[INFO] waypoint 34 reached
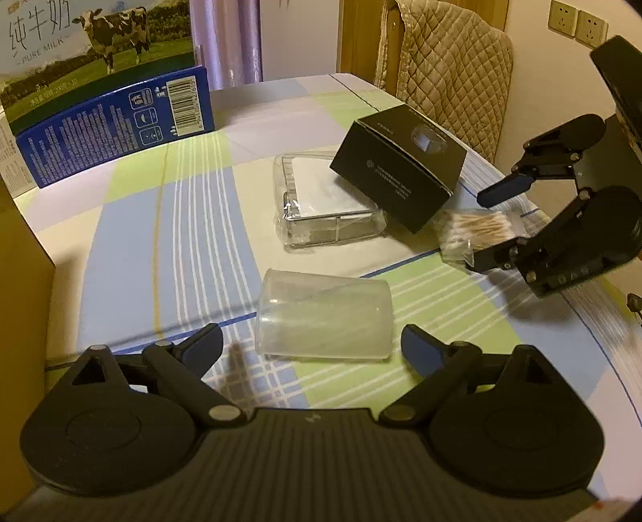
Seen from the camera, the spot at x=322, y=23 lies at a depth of 19.5 in.
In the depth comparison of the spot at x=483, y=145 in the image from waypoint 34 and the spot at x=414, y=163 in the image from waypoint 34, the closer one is the spot at x=414, y=163 in the image from waypoint 34.
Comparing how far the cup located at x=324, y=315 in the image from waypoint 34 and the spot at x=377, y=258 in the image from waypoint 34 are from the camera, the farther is the spot at x=377, y=258 in the image from waypoint 34.
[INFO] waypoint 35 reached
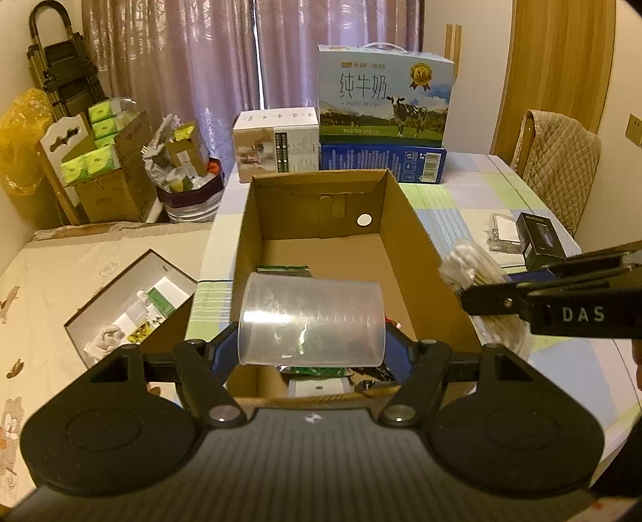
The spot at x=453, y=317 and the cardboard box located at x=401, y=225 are 6.6 in apart.
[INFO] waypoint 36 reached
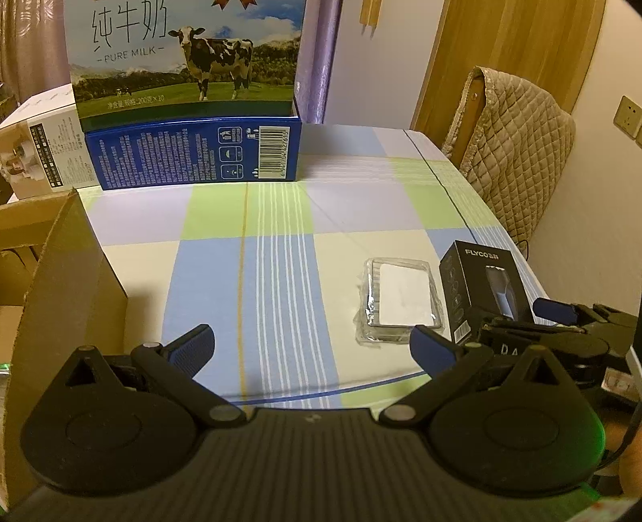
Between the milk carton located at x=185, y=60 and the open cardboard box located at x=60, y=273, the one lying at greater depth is the milk carton.
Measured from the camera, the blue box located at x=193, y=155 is 13.0 in away.
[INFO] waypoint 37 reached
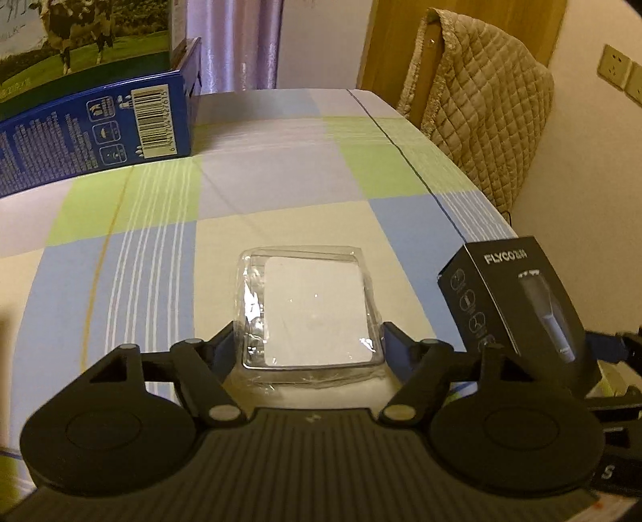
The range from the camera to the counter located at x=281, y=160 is 10.7 in.
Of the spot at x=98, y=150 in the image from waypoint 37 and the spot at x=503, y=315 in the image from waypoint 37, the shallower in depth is the spot at x=503, y=315 in the image from waypoint 37.
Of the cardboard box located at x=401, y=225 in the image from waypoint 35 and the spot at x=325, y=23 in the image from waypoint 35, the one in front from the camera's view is the cardboard box located at x=401, y=225 in the image from waypoint 35.
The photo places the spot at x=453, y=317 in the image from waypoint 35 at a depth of 10.9 in.
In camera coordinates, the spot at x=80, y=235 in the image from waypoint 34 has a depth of 8.9 in.
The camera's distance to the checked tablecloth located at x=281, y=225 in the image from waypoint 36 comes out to 12.9 in.
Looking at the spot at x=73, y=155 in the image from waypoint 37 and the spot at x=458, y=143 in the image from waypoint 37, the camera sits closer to the spot at x=73, y=155 in the image from waypoint 37.
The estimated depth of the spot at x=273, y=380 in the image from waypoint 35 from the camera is 12.9 in.
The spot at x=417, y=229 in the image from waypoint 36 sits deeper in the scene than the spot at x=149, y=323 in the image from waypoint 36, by 4.6 in.
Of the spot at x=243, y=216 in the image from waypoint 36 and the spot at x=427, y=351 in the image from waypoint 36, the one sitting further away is the spot at x=243, y=216 in the image from waypoint 36.
